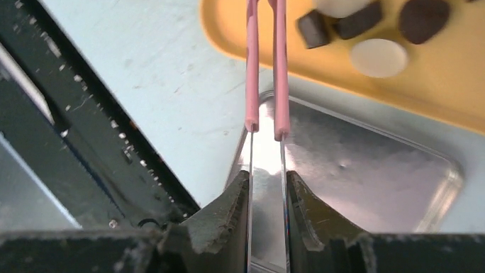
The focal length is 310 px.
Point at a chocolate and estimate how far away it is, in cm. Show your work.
Location: (424, 17)
Opposite edges: (399, 17), (445, 23)
Size in pixels = √((445 - 399)² + (23 - 17)²) = 46 px
Actual size ≈ 3.0 cm
Depth = focal length × actual size / size in pixels = 310 × 3.0 / 46 = 20.2 cm
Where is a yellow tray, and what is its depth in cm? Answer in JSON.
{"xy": [482, 81], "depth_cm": 22.7}
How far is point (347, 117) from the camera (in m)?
0.25
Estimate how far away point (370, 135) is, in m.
0.26
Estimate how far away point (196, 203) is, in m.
0.31
